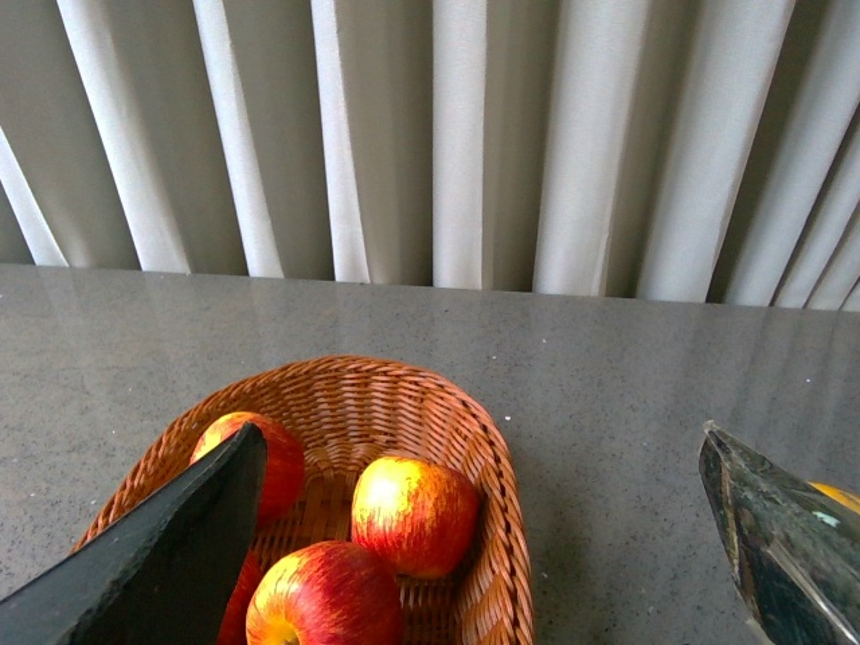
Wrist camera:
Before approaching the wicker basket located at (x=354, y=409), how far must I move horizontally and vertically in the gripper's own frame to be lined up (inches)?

2.7 to the left, then 7.9 down

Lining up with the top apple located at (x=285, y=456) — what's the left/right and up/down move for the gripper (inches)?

3.9 to the left, then 6.7 down

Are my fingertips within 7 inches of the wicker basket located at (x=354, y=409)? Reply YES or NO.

NO

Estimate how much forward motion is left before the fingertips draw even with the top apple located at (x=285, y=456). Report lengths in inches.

7.0

